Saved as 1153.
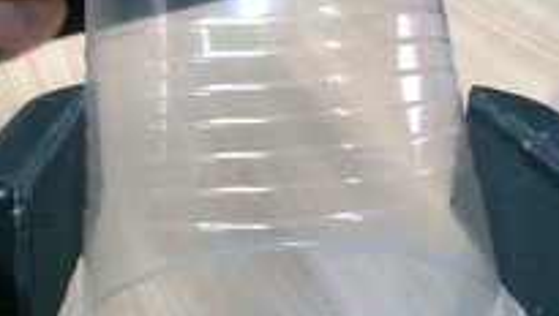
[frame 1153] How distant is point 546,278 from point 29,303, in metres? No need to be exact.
About 0.07 m
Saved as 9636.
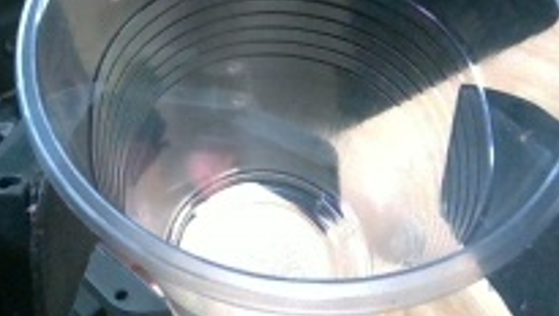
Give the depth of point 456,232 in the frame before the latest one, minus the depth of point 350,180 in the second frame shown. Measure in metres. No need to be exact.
-0.07 m
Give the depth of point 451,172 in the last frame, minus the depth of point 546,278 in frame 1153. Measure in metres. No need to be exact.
0.02 m
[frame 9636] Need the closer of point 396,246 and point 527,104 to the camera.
Point 527,104
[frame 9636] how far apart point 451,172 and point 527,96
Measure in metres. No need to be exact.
About 0.02 m
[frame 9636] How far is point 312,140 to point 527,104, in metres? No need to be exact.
About 0.08 m
